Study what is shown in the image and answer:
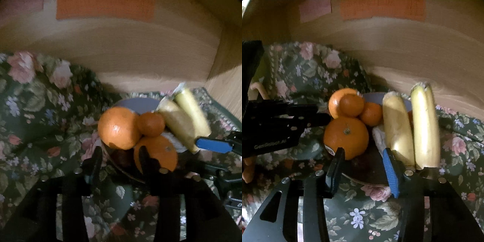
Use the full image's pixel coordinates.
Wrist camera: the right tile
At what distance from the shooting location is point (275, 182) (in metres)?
0.130

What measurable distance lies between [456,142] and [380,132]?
16.2cm

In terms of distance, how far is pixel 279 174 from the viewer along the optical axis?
0.143 metres

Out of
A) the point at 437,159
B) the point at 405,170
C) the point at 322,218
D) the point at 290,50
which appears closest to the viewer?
the point at 322,218

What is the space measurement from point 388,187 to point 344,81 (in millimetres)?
236

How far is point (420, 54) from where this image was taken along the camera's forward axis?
0.661 ft

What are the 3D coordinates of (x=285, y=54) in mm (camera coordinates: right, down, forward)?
(-194, -167, 204)

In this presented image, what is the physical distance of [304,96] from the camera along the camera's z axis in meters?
0.277

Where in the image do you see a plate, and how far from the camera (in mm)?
[366, 177], 140 mm

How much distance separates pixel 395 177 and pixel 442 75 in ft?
0.832

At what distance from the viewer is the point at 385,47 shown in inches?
9.12

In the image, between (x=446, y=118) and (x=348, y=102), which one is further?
(x=446, y=118)

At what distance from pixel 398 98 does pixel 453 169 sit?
6.03 inches

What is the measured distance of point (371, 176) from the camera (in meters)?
0.142

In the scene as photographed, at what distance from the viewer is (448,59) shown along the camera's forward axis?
0.173m

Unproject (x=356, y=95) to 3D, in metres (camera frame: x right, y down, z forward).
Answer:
(-0.009, -0.036, 0.156)

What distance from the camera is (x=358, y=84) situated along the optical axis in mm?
276

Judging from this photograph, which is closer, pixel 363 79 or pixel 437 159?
pixel 437 159
